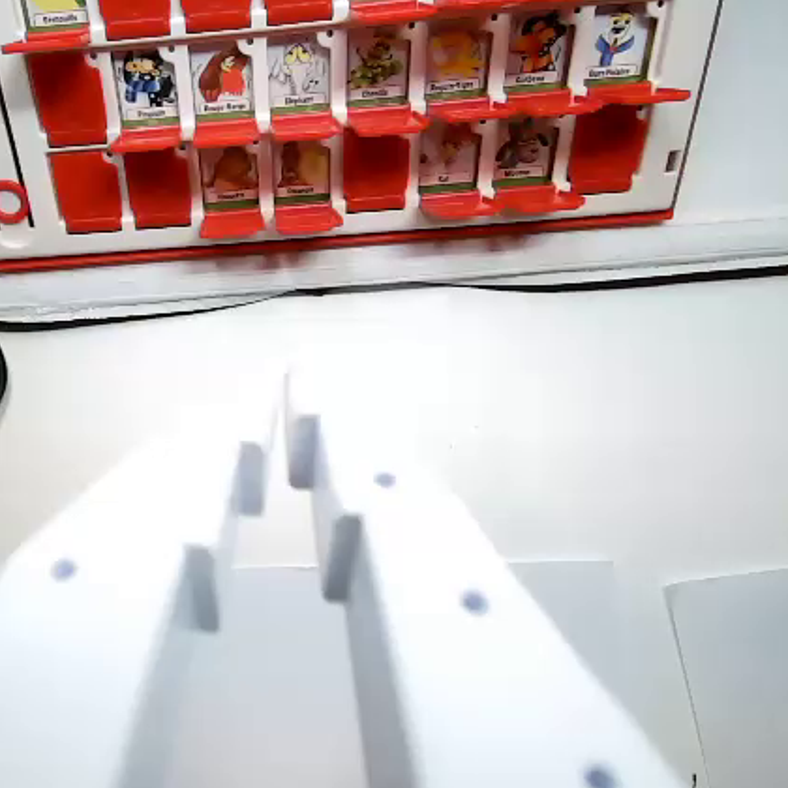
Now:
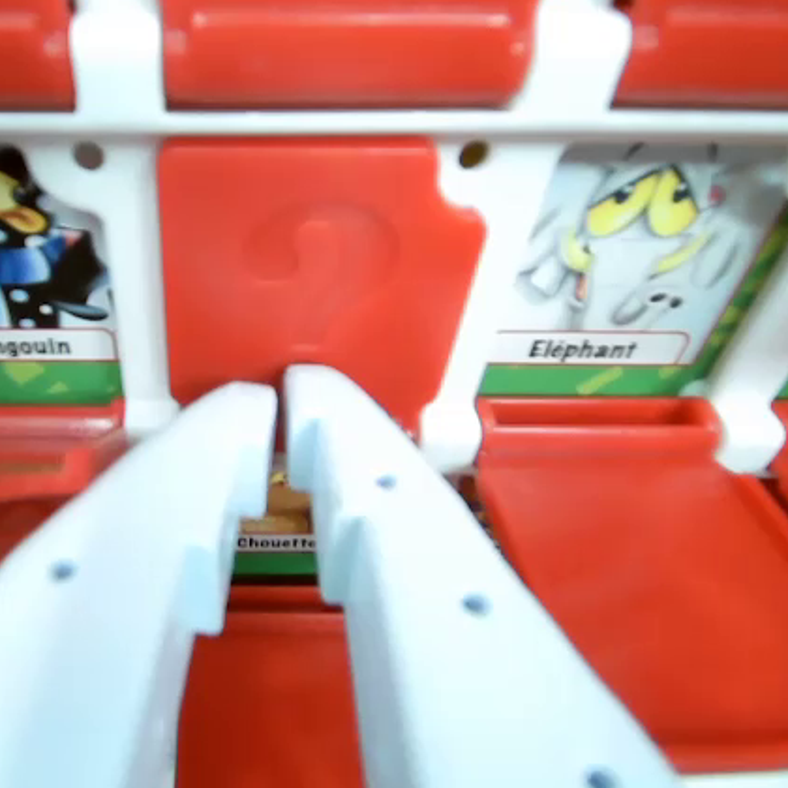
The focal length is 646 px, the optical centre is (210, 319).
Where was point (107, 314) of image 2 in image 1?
[175, 99]
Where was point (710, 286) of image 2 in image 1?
[320, 74]
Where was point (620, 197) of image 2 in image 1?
[289, 52]
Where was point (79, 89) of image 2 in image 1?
[170, 31]
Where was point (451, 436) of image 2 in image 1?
[263, 119]
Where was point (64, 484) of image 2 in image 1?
[166, 135]
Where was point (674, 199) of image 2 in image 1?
[301, 51]
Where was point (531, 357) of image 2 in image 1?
[285, 102]
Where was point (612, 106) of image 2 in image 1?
[267, 25]
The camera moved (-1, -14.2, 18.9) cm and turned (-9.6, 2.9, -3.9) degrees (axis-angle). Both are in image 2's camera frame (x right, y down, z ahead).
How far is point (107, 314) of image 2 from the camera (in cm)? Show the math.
In image 1: (175, 99)
Lens distortion: small
Without the rotation = (175, 99) rotated by (9.6, -2.9, 3.9) degrees = (158, -35)
Shift in y = -35 - 314 = -349 px
Pixels from centre = -35 - 319 = -354 px
Depth = (focal length * move down - pixels from centre * move ahead) / shift = (646 * (-14.2) - (-354) * 18.9) / (-349) = (-9173.2 - (-6690.6)) / (-349) = -2482.6 / (-349) = 7.1 cm
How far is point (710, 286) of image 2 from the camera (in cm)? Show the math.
In image 1: (320, 74)
Lens distortion: small
Without the rotation = (320, 74) rotated by (9.6, -2.9, 3.9) degrees = (316, -49)
Shift in x = 316 - 710 = -394 px
Pixels from centre = 316 - 210 = 106 px
Depth = (focal length * move right - pixels from centre * move ahead) / shift = (646 * (-1) - 106 * 18.9) / (-394) = (-646 - 2003.4) / (-394) = -2649.4 / (-394) = 6.7 cm
